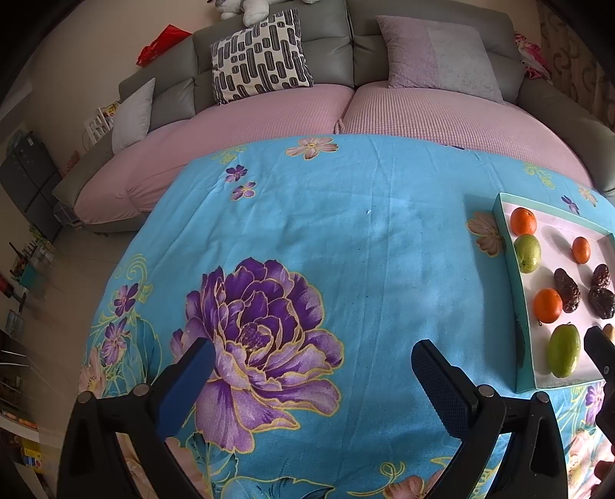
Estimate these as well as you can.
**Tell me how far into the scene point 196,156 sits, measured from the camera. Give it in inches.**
It's roughly 20.1 in from the lens.

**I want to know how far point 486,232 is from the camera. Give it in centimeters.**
Maybe 21.8 cm.

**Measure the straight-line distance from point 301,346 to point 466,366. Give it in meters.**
Somewhere around 0.143 m.

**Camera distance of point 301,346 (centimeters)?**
Somewhere near 19.3 cm.

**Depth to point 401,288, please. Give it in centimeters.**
That's 20.4 cm.

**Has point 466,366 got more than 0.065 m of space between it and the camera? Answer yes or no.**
Yes.

